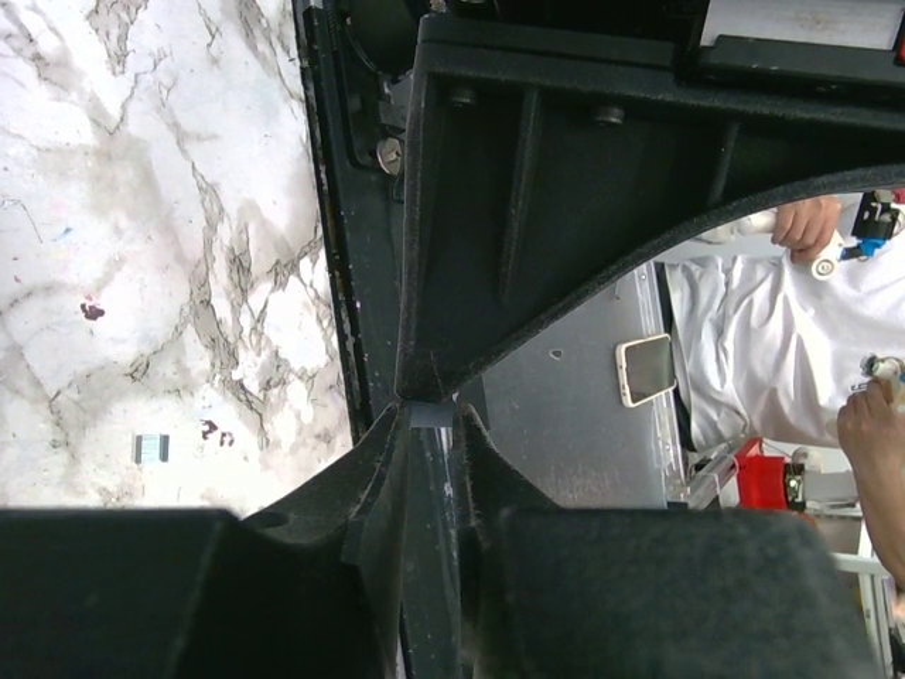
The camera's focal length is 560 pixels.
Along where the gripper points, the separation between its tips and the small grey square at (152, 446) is 5.3cm.
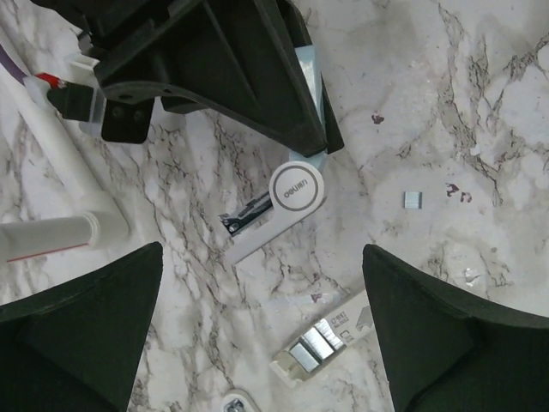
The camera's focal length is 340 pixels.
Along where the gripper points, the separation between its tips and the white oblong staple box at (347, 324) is 1.6cm.
